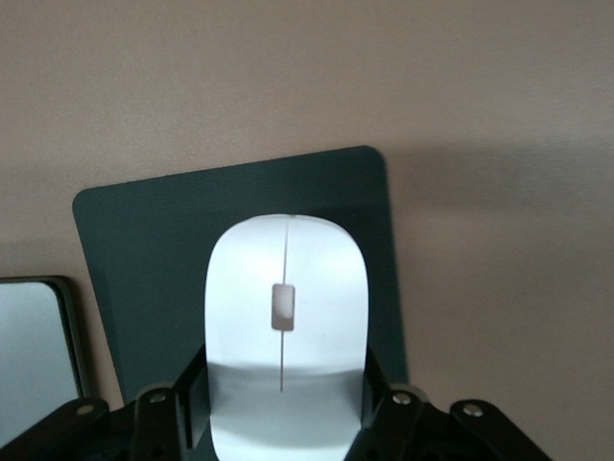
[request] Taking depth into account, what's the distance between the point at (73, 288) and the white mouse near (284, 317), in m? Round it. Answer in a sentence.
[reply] The distance from the point at (73, 288) to the white mouse near (284, 317) is 0.14 metres.
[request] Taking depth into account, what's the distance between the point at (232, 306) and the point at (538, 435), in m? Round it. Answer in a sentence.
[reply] The distance from the point at (232, 306) to the point at (538, 435) is 0.18 metres.
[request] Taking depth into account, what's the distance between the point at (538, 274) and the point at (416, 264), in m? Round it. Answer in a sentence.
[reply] The distance from the point at (538, 274) to the point at (416, 264) is 0.06 metres.
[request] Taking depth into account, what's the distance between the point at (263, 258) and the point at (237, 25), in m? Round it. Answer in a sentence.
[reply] The distance from the point at (263, 258) to the point at (237, 25) is 0.11 metres.
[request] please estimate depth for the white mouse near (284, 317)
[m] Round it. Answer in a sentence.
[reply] The white mouse near (284, 317) appears at a camera distance of 0.13 metres.
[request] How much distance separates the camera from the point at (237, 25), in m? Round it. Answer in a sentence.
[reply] The distance between the lens and the point at (237, 25) is 0.17 metres.
